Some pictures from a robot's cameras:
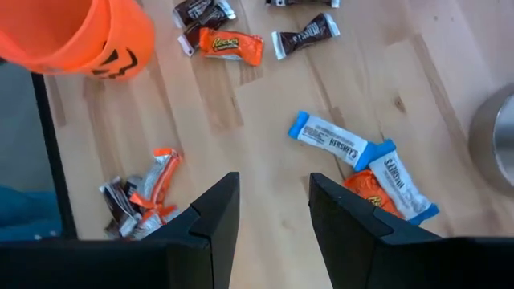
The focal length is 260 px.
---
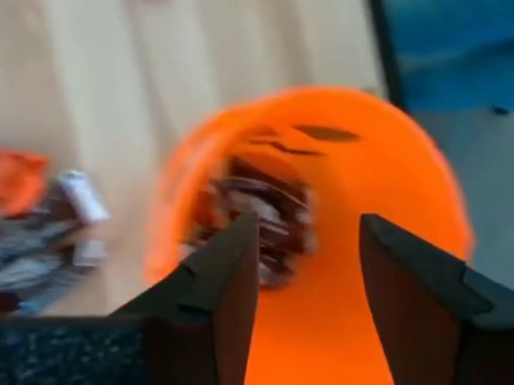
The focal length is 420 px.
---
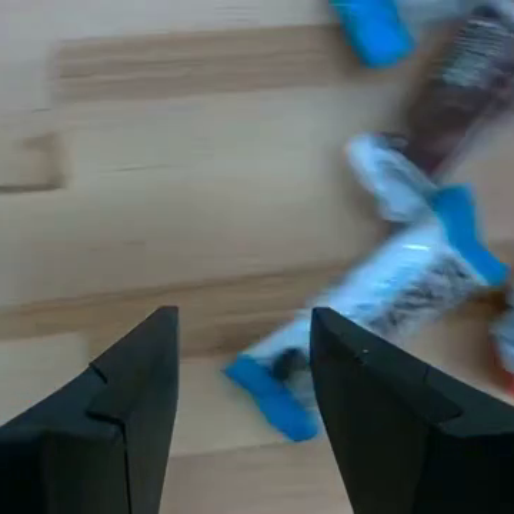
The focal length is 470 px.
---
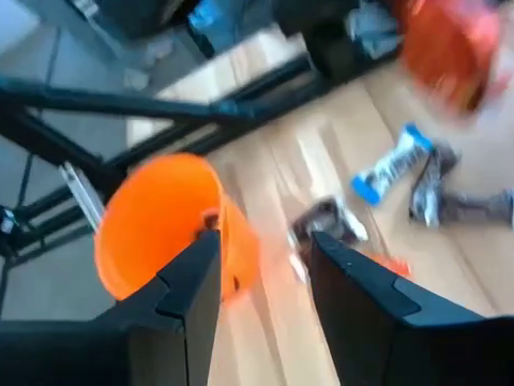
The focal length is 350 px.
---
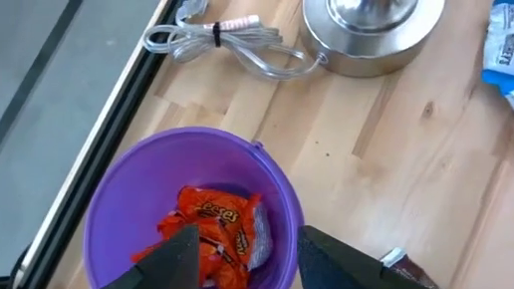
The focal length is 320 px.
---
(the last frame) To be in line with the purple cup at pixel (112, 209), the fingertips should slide 0.09 meters left.
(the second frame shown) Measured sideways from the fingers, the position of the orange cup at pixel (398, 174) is 0.06 meters right.
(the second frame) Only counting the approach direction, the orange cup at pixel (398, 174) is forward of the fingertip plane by 0.11 meters.
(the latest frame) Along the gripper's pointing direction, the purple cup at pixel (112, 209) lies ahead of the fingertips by 0.13 meters.
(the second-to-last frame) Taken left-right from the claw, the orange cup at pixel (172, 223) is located 0.09 meters left.
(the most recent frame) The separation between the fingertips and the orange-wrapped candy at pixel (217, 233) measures 0.18 meters.
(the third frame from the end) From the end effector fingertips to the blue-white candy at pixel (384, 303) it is 0.05 meters.
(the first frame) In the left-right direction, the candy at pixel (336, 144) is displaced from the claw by 0.07 meters right.
